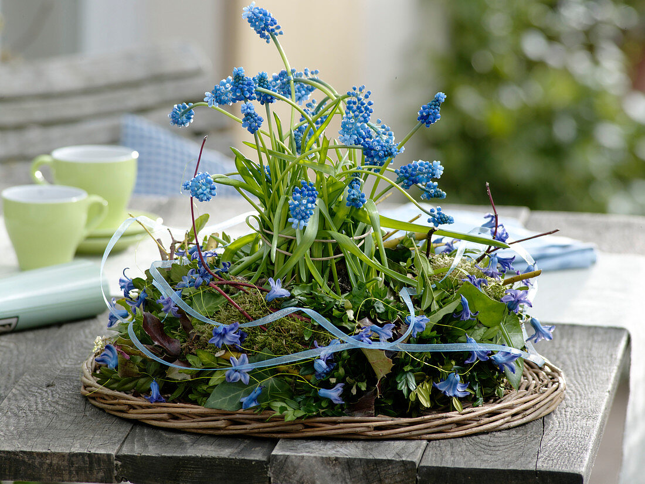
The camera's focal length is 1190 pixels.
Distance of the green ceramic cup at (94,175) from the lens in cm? 133.7
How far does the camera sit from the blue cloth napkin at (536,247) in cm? 127.7
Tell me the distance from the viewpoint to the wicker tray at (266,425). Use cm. 89.2
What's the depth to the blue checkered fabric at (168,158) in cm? 191.3
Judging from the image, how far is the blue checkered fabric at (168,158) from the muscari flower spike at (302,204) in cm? 105.9
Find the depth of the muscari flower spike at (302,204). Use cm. 88.5
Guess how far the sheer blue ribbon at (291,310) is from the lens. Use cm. 89.4
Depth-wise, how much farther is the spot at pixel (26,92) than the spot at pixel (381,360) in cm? 106.7
